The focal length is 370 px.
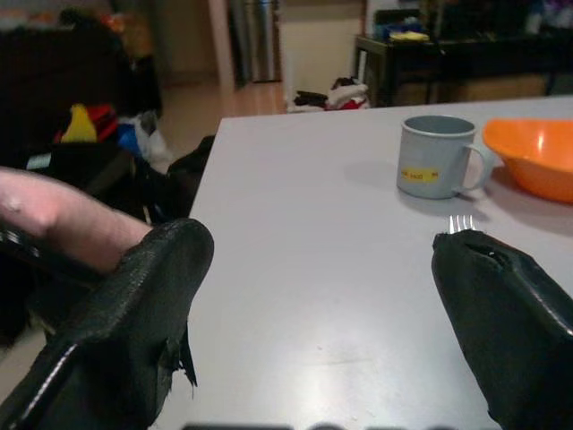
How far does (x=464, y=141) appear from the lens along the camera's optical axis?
40.2 centimetres

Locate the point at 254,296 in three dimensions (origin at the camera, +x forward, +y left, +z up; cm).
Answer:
(30.6, 2.9, -6.9)

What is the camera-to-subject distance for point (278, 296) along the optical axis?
30.5 centimetres

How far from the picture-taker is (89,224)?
62.3 centimetres

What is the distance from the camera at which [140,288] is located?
6.5 centimetres

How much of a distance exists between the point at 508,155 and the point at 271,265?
0.922 ft

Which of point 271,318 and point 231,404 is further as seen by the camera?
point 271,318

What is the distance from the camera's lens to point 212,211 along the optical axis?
43.6 cm

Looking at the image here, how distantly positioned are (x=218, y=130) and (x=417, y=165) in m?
0.42

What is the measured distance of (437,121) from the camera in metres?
0.45

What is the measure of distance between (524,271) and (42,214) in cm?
64.3

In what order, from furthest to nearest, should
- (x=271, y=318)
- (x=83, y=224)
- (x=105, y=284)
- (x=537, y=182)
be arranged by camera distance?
(x=83, y=224) > (x=537, y=182) > (x=271, y=318) > (x=105, y=284)

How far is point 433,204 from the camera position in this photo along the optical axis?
43.0 centimetres

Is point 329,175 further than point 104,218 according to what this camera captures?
No

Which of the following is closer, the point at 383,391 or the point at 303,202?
the point at 383,391

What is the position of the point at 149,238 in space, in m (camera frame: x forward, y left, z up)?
(0.080, 0.031, -0.005)

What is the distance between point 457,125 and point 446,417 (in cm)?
33.5

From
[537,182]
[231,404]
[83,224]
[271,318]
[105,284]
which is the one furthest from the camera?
[83,224]

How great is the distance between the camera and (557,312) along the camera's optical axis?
0.06 m

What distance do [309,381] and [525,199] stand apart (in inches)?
13.91

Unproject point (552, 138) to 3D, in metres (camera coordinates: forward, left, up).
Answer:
(0.488, -0.353, 0.102)

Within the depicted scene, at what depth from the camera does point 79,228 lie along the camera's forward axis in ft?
1.97

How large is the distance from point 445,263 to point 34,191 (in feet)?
2.15
